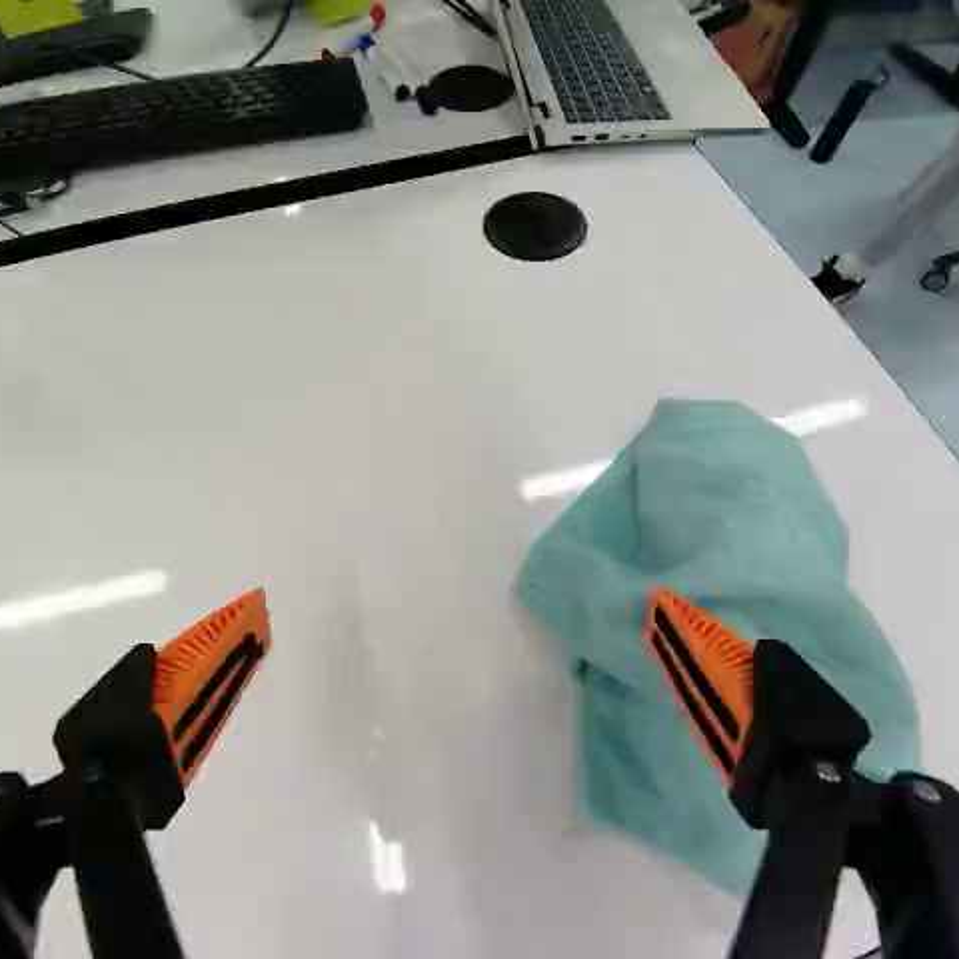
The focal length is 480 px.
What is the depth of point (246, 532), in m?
0.295
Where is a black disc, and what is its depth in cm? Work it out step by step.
Pixel: (536, 224)
Opposite edges: (482, 226), (588, 226)
Apparent span = 588 − 482 = 106 px
Actual span ≈ 9.1 cm
Distance = focal length × actual span ÷ apparent span = 480 × 9.1 ÷ 106 = 41.2 cm
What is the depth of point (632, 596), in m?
0.223
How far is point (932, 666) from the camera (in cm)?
25.7
